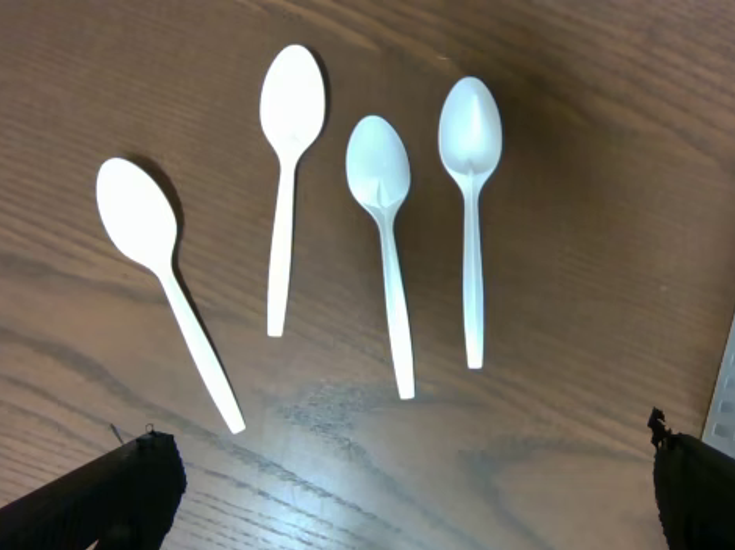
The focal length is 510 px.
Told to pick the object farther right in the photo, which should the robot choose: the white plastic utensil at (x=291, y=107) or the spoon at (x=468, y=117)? the spoon
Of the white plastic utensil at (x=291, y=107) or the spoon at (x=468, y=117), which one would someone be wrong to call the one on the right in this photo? the white plastic utensil
